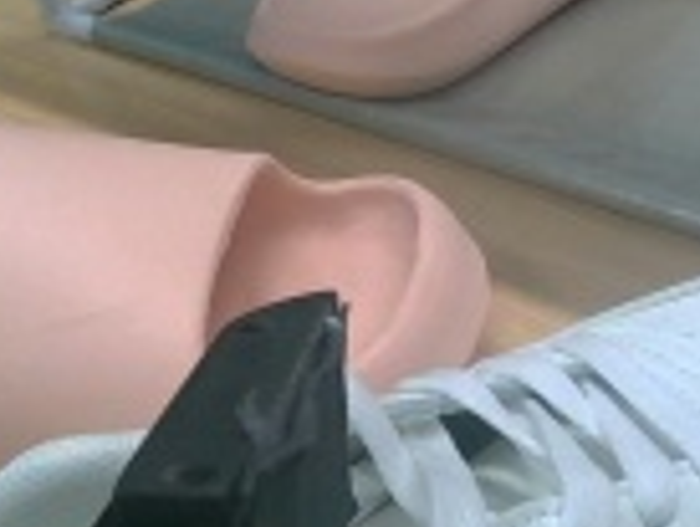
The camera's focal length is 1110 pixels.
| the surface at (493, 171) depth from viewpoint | 0.36 m |
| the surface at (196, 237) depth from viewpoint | 0.27 m |
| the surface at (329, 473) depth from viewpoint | 0.09 m |
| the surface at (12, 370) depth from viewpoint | 0.24 m |
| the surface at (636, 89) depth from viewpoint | 0.38 m |
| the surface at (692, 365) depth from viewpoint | 0.19 m |
